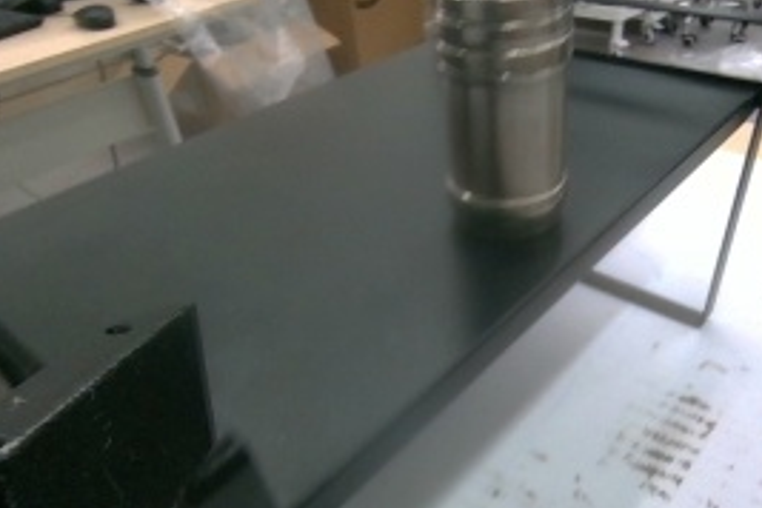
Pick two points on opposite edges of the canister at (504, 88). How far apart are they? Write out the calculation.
Actual size ≈ 3.6 cm
Opposite edges: (445, 86), (565, 91)
Size in pixels = √((565 − 445)² + (91 − 86)²) = 120 px
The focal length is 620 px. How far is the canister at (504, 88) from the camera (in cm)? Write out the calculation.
Distance from the camera = focal length × actual size ÷ size in pixels = 620 × 3.6 ÷ 120 = 18.6 cm
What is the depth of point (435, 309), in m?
0.188
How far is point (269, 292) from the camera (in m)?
0.199
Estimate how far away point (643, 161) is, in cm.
25.5
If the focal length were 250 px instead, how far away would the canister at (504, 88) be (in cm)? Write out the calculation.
Distance from the camera = focal length × actual size ÷ size in pixels = 250 × 3.6 ÷ 120 = 7.5 cm
